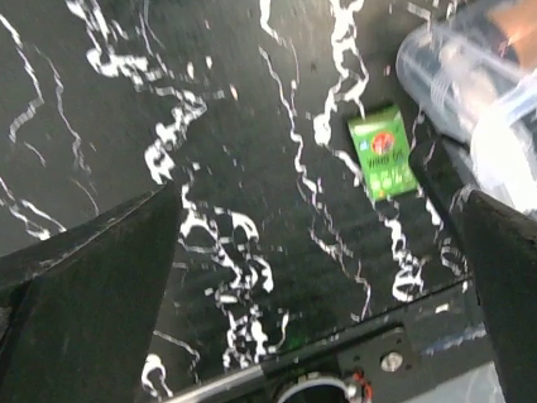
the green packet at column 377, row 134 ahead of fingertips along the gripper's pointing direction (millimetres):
121
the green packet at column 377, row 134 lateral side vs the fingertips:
right
